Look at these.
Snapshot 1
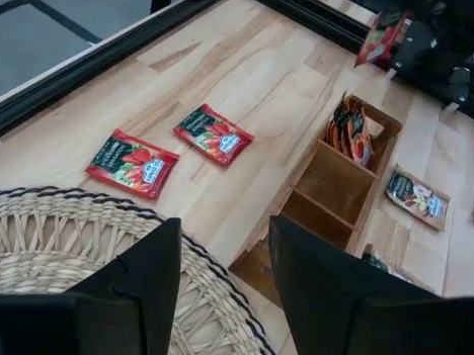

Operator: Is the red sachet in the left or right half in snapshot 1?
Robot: left
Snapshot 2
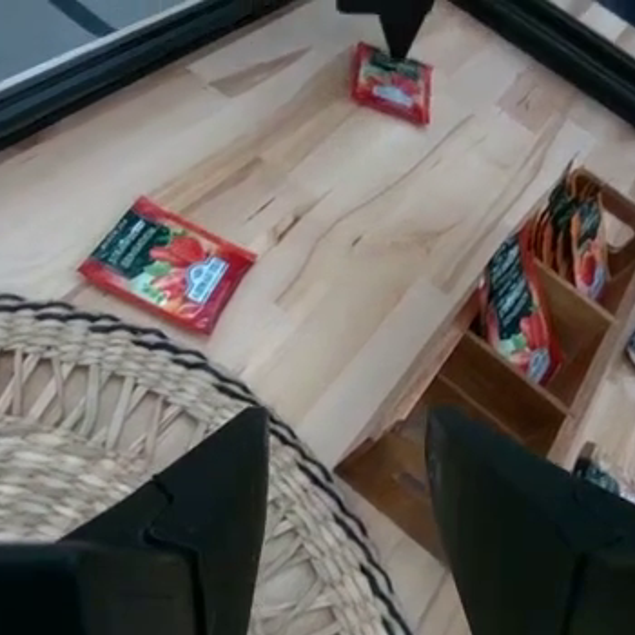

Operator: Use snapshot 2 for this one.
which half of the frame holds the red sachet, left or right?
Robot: left
